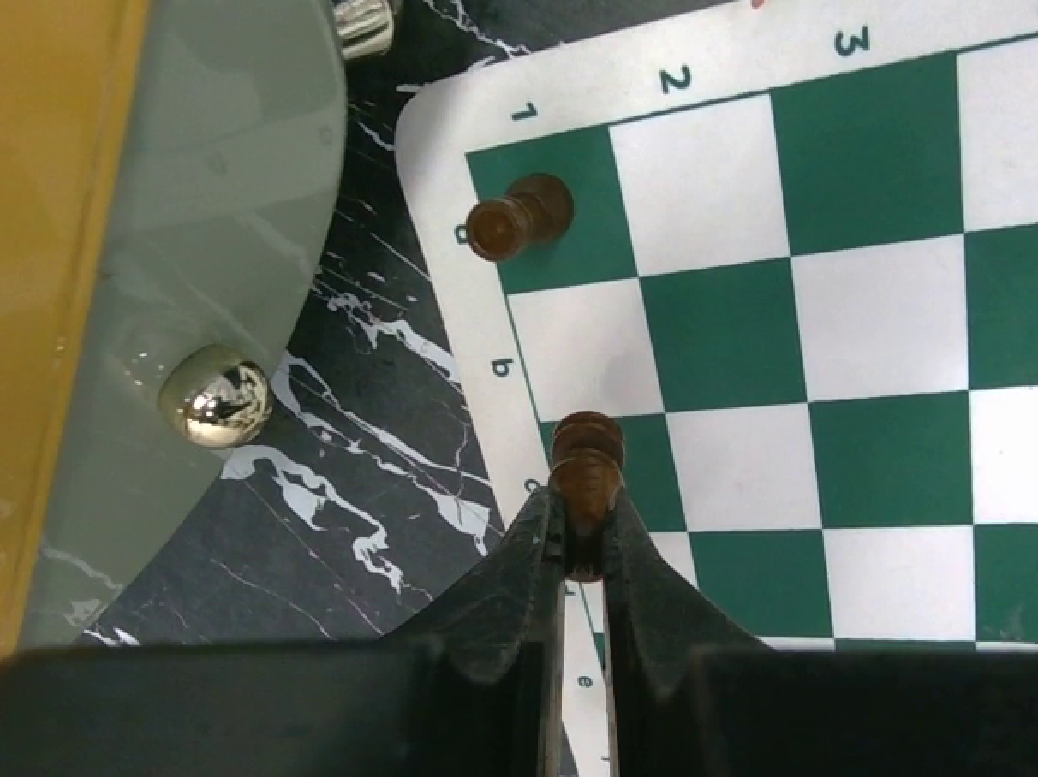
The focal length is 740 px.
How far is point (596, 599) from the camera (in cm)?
23.2
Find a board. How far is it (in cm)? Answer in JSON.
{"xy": [929, 291], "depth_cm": 16.6}
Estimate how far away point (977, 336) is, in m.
0.167
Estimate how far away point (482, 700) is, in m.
0.044
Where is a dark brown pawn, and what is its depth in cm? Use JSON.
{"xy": [516, 221], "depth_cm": 15.7}
